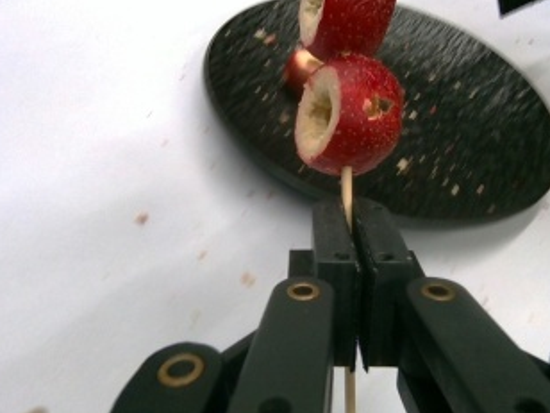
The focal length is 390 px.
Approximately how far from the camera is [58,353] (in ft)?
0.45

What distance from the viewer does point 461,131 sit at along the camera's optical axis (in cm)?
22.2

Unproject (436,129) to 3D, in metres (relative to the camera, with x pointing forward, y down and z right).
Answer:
(0.222, -0.045, 0.096)

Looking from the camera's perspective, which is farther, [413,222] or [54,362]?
[413,222]

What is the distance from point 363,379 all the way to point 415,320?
85 mm

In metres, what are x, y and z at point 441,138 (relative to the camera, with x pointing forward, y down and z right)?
(0.216, -0.039, 0.097)

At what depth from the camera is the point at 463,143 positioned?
21.5cm

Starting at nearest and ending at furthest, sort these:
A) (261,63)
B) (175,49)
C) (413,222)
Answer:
1. (413,222)
2. (261,63)
3. (175,49)

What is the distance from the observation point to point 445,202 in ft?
0.57

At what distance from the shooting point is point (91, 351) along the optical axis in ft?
0.46

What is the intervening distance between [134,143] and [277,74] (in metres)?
0.09

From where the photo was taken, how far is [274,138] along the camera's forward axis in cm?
18.9

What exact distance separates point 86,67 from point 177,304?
163 mm

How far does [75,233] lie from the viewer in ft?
0.55

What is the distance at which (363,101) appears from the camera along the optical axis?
0.251ft

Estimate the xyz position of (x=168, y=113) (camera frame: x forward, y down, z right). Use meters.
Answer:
(0.218, -0.051, -0.058)

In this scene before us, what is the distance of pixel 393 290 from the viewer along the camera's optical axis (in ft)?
0.24

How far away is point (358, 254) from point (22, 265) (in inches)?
5.31

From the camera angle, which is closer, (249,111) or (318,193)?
(318,193)

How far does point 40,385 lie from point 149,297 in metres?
0.04

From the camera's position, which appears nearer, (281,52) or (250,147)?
(250,147)

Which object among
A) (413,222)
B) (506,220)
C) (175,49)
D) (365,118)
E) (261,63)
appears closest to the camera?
(365,118)

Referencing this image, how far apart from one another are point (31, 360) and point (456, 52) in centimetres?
29.6
